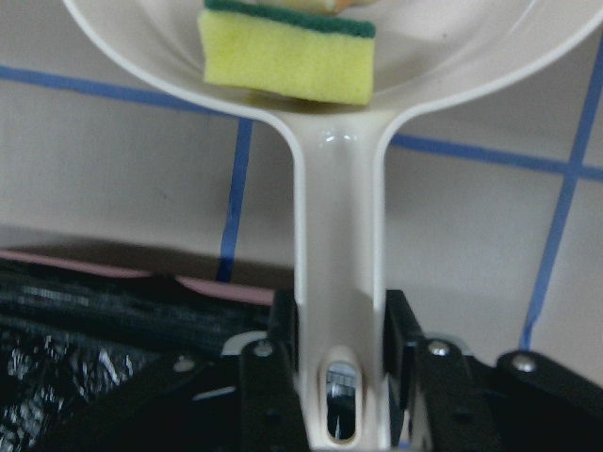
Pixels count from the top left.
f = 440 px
How far into the scene is the point at 9,292, counting from the camera? (in cm)
27.2

Could you check if the point at 419,147 is closer to the camera than 20 centimeters? Return a boolean.
False

Does the camera see the point at 285,66 at a greater distance than the point at 386,185? Return a boolean.
False

Work out how far the point at 158,89 is from the camera's viewpoint. (in cm)
31.5

Need the camera-distance difference: the point at 473,270 minus the point at 424,94. (in cm)
16.1

From the point at 285,66, how far is the point at 424,94? (in cm)
5.2

Give me the direct distance from the point at 386,185 to the point at 419,147. (in cm)
3.6

